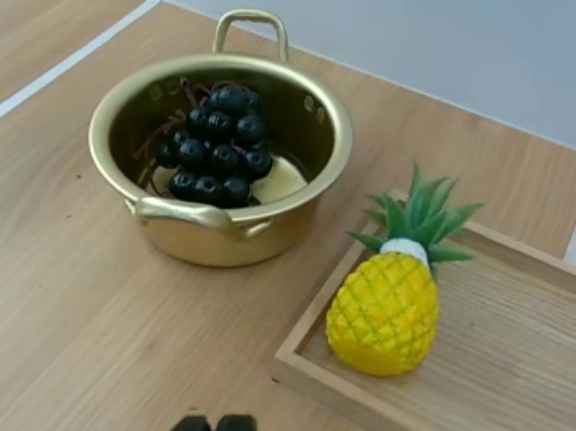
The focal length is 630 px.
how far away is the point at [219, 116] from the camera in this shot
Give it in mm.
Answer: 419 millimeters
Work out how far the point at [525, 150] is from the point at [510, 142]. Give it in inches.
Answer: 0.5 inches
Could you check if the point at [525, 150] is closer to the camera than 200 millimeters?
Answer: no
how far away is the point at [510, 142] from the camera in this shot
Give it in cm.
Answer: 51.7 centimeters
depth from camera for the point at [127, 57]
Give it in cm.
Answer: 57.8 centimeters
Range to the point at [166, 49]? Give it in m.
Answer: 0.588 meters
